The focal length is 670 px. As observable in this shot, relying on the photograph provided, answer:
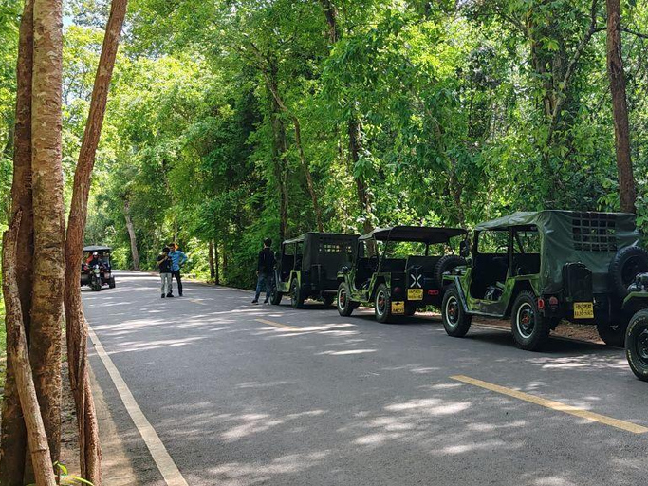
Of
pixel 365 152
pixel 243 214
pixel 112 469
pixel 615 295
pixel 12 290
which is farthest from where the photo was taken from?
pixel 243 214

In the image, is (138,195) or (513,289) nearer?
(513,289)

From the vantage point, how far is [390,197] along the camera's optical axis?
23.6 metres

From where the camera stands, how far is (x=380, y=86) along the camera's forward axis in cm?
1858

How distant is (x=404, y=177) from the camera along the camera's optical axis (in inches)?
743

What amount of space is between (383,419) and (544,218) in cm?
570

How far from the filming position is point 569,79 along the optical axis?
1552 cm

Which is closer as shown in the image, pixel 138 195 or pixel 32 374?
pixel 32 374

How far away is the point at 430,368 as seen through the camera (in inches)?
358

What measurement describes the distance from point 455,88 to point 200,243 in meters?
28.5

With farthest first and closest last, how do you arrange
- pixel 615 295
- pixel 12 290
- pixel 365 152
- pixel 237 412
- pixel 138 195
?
pixel 138 195 > pixel 365 152 > pixel 615 295 > pixel 237 412 > pixel 12 290

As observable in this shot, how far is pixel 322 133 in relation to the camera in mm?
28063

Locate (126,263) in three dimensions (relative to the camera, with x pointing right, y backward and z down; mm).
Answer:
(-22709, -77079, 2347)

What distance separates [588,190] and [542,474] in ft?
38.0

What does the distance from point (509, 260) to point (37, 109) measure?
8981 mm

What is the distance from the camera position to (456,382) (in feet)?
26.7

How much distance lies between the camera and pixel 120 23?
470 cm

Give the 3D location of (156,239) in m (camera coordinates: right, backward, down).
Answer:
(-16.41, -65.45, -0.32)

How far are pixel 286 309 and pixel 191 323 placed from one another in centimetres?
442

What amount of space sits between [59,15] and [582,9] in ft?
46.8

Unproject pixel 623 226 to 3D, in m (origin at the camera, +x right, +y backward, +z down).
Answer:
(5.03, -11.24, -0.28)

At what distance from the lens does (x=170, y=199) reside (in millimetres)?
52290
